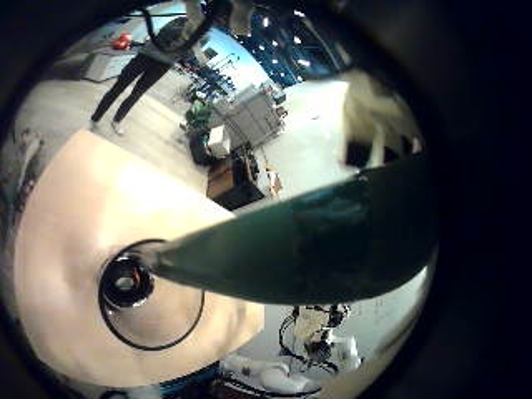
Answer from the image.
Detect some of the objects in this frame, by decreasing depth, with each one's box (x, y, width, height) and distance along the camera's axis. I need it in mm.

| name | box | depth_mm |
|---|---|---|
| gray metal cabinet | [211, 86, 72, 64] | 1537 |
| white box | [208, 125, 23, 33] | 1499 |

